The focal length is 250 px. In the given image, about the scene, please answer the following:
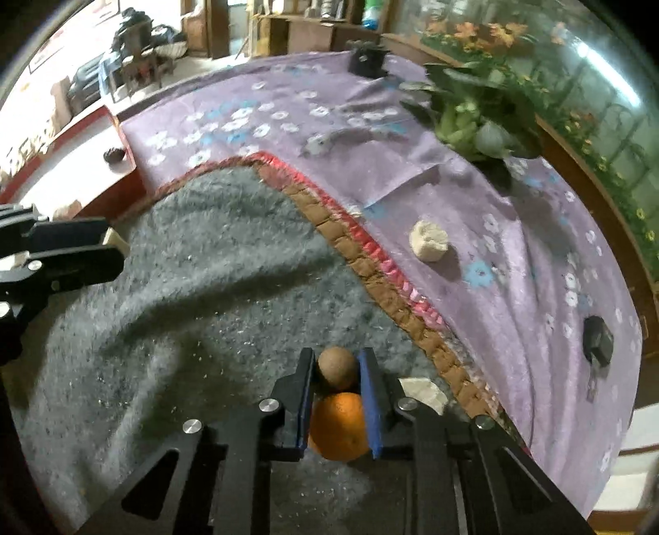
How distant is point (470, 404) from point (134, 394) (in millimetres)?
191

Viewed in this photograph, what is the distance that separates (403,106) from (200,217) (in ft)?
0.95

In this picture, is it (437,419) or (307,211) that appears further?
(307,211)

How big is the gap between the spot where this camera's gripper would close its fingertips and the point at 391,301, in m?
0.05

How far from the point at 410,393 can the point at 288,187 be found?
14.4 centimetres

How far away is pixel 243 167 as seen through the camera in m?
0.17

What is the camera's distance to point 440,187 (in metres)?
0.20

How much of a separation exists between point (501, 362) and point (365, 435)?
0.11 m

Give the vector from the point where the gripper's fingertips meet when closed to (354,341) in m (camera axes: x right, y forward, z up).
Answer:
(0.011, 0.001, 0.011)

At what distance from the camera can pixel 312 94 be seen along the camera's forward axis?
24.4 centimetres

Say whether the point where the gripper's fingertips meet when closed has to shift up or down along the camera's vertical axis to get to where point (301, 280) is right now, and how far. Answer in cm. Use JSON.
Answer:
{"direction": "up", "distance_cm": 4.3}

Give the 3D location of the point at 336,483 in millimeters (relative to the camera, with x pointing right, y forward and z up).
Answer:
(2, 103, -97)

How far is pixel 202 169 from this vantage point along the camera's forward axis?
16.0 centimetres

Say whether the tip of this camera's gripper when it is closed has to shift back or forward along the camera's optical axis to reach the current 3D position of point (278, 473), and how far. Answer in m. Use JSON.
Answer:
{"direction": "back", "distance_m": 0.028}

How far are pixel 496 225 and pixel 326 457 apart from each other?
0.23 metres

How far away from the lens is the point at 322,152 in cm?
19.3

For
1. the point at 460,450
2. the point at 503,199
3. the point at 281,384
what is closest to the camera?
the point at 460,450

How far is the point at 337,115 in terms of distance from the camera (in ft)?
0.74

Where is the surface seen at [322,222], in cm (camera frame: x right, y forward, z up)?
(-0.6, 15.0, 4.2)

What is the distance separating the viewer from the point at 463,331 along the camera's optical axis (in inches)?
5.60

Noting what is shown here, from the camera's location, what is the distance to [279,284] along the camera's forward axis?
0.447ft

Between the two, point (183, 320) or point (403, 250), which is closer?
point (183, 320)

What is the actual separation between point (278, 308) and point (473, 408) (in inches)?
4.95

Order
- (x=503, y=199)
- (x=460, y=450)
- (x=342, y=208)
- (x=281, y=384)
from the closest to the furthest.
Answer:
(x=460, y=450) < (x=281, y=384) < (x=342, y=208) < (x=503, y=199)

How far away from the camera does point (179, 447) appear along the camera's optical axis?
0.06 metres

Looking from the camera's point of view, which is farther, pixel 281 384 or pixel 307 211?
pixel 307 211

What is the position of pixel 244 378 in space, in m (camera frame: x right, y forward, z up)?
(-0.044, 0.118, -0.044)
